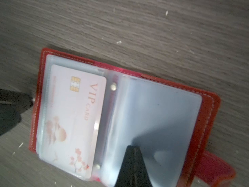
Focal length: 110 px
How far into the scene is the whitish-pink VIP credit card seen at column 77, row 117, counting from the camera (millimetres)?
98
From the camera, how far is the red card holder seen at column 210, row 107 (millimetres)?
82
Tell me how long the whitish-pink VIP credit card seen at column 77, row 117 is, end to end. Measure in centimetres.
8.8
